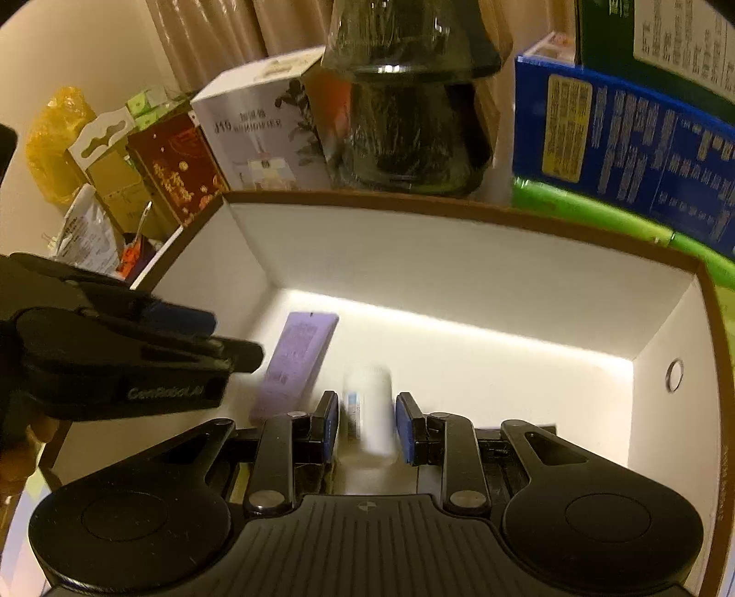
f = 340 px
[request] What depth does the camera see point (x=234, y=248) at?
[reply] approximately 10.6 inches
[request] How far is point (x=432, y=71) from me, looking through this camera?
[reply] approximately 6.2 inches
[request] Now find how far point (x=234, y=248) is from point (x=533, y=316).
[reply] approximately 9.4 inches
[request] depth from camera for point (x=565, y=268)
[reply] approximately 6.9 inches
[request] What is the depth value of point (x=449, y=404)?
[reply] approximately 9.0 inches
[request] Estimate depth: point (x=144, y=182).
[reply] approximately 31.3 inches
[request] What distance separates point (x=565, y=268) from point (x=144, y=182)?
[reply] approximately 41.4 inches
